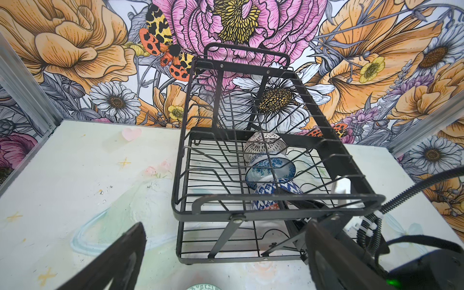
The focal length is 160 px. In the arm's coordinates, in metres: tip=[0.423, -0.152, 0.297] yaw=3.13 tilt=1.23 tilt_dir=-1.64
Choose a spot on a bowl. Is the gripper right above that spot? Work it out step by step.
Bowl: at (255, 145)
Spot straight below the gripper: (198, 282)
Error right in the image ≈ 0.105 m
Error up in the image ≈ 0.233 m
Image right, in the arm's axes = (cos(yaw), sin(yaw)) = (cos(3.13), sin(3.13)) = (-1.000, 0.012)
Image up, in the arm's axes = (-sin(yaw), cos(yaw)) = (-0.012, -1.000)
Move = error right × image right + error up × image up = 0.105 × (-1.000, 0.012) + 0.233 × (-0.012, -1.000) = (-0.108, -0.232) m
New position = tip + move = (0.423, -0.152) + (-0.108, -0.232) = (0.315, -0.384) m
Distance to move = √((-0.108)² + (-0.232)²) = 0.256 m
Lined up (within 0.02 m)? 0.256 ≥ 0.02, so no
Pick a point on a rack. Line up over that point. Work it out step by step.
Rack: at (224, 233)
Spot straight below the gripper: (198, 282)
Error right in the image ≈ 0.015 m
Error up in the image ≈ 0.024 m
Image right, in the arm's axes = (cos(yaw), sin(yaw)) = (cos(3.13), sin(3.13)) = (-1.000, 0.012)
Image up, in the arm's axes = (-sin(yaw), cos(yaw)) = (-0.012, -1.000)
Move = error right × image right + error up × image up = 0.015 × (-1.000, 0.012) + 0.024 × (-0.012, -1.000) = (-0.015, -0.024) m
New position = tip + move = (0.423, -0.152) + (-0.015, -0.024) = (0.408, -0.176) m
Distance to move = √((-0.015)² + (-0.024)²) = 0.028 m
Lined up before moving (within 0.02 m)? 0.028 ≥ 0.02, so no
